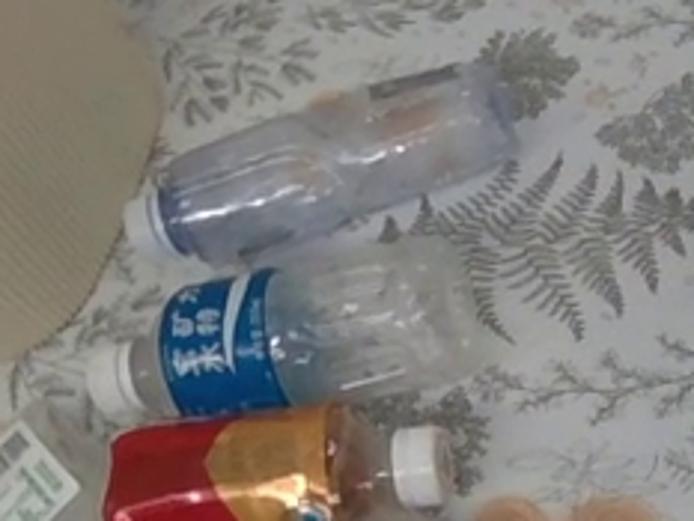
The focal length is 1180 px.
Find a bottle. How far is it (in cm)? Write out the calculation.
Location: (269, 189)
Edges: (129, 237), (508, 102)
Size in pixels = sqrt((508 - 129)^2 + (237 - 102)^2) = 402 px
True size: about 18.4 cm
Depth = focal length * true size / size in pixels = 1180 * 18.4 / 402 = 54.0 cm
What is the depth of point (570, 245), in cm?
51.9
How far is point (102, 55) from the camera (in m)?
0.565
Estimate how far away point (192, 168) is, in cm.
52.9
